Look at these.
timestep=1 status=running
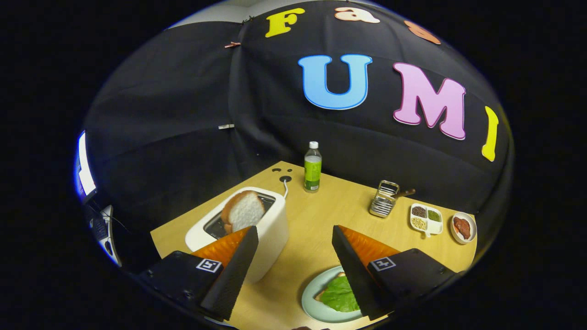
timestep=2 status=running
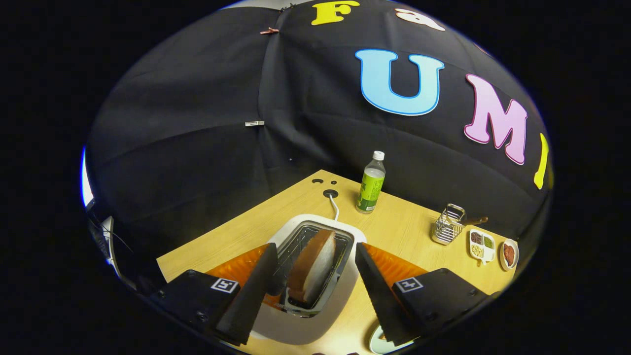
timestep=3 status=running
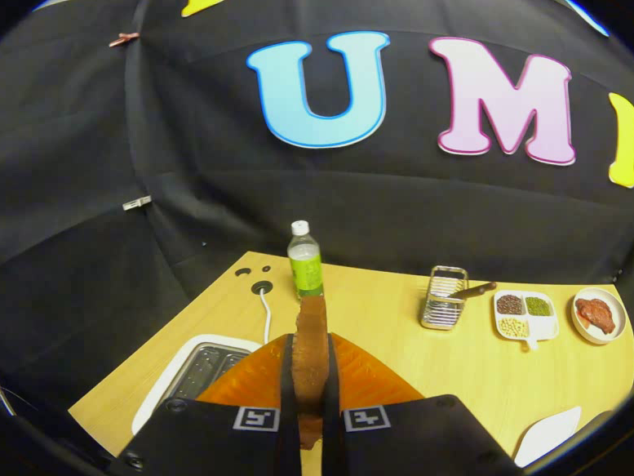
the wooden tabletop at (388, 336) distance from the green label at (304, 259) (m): 0.228
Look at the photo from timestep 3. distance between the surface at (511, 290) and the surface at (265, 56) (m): 0.846
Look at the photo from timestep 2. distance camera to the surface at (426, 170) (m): 0.491
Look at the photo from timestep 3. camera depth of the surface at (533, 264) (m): 0.528
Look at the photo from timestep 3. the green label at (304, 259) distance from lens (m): 0.496
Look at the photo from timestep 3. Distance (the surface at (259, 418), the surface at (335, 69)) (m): 0.624
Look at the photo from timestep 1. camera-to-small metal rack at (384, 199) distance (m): 0.403
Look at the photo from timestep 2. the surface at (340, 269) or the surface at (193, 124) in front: surface at (340, 269)
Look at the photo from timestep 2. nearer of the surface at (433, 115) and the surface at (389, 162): surface at (433, 115)
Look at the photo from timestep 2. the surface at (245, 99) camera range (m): 0.562
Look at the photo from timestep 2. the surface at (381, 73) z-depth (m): 0.406
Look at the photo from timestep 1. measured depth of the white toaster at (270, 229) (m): 0.228
